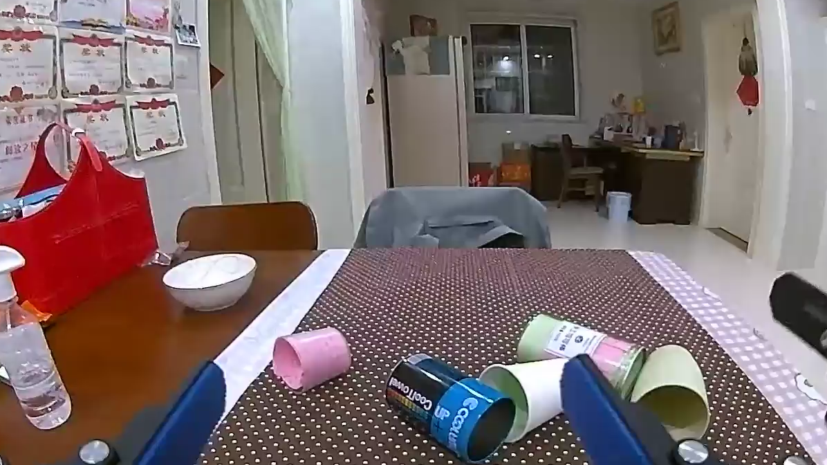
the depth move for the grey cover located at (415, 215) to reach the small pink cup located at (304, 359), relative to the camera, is closer
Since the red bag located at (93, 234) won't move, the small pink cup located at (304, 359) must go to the left in the image to meet it.
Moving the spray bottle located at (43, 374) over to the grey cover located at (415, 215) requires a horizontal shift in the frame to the right.
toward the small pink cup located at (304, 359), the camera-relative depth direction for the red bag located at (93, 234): closer
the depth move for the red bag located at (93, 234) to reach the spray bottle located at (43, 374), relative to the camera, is closer
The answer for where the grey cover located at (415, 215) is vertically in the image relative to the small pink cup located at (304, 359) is up.
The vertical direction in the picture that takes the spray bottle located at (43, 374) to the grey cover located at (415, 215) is up.
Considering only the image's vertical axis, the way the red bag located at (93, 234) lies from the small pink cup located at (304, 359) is up.
